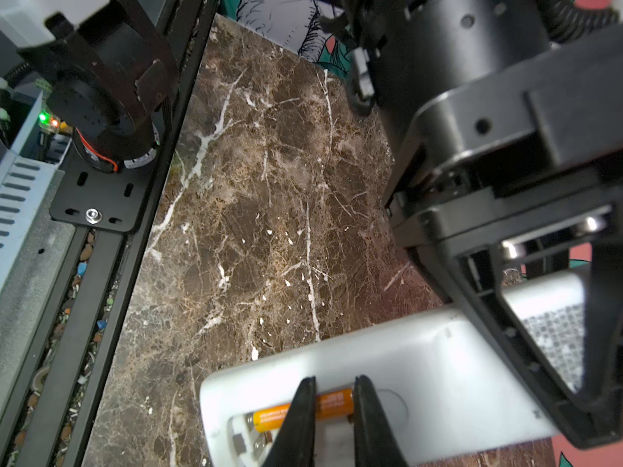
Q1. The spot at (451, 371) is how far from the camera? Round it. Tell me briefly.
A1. Roughly 9cm.

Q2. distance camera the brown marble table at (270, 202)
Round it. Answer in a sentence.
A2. I'd say 38cm.

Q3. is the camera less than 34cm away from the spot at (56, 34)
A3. yep

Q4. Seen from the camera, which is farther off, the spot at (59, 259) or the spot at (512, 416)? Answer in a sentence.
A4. I'd go with the spot at (59, 259).

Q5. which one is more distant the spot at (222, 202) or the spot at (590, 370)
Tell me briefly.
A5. the spot at (222, 202)

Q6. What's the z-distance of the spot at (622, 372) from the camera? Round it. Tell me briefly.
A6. 7cm, roughly.

